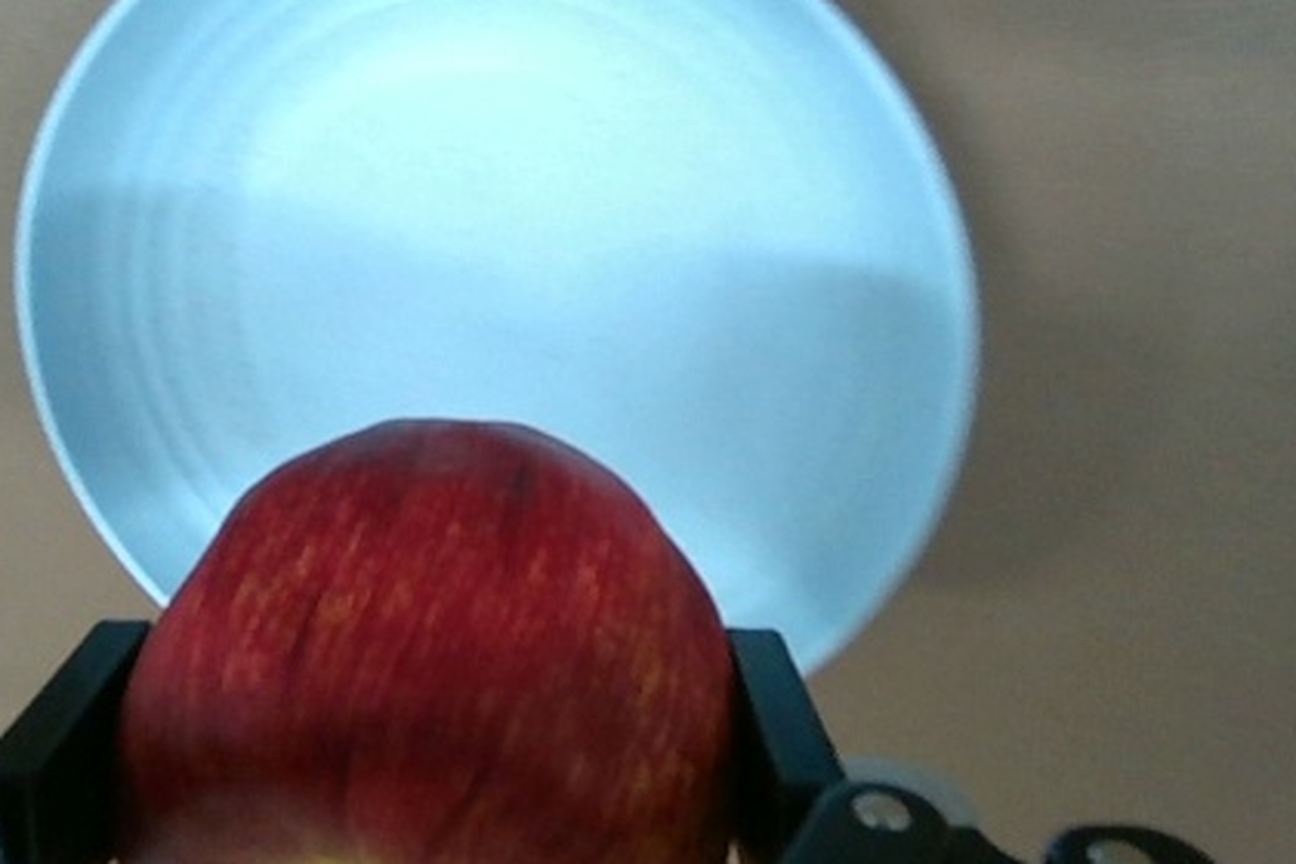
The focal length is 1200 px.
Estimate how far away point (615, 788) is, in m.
0.115
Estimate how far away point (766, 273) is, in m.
0.250
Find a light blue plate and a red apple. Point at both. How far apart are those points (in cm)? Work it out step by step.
Light blue plate: pixel (442, 186), depth ≈ 25.9 cm
Red apple: pixel (430, 671), depth ≈ 11.5 cm
Offset in the image plane ≈ 5.6 cm
Depth offset = 25.9 - 11.5 = 14.4 cm
Total distance = √(offset in the image plane² + depth offset²) = √(5.6² + 14.4²) = 15.5 cm
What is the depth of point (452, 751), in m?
0.112
